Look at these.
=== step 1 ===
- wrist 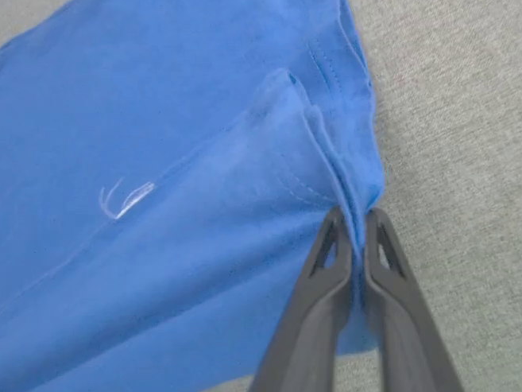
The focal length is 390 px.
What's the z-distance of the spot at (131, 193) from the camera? 7.6 inches.
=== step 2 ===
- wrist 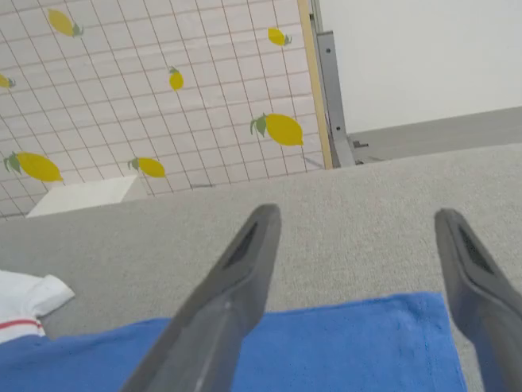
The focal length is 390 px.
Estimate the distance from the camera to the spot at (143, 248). 15.4 inches.
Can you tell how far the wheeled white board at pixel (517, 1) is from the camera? 34.6 inches.
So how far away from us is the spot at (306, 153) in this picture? 38.6 inches.
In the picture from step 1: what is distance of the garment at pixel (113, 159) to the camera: 8.0 inches.
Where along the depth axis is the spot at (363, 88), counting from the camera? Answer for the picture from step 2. 41.1 inches.
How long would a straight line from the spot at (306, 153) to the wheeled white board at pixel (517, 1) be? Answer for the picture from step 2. 26.6 inches.
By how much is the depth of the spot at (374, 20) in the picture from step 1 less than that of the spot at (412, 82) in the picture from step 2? 34.2 inches.
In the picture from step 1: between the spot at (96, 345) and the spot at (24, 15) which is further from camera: The spot at (24, 15).
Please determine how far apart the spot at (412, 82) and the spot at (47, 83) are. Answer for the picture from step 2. 34.3 inches.
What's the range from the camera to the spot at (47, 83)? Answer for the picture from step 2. 36.5 inches.
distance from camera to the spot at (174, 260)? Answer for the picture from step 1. 6.2 inches.
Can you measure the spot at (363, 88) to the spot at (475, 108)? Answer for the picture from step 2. 13.7 inches.
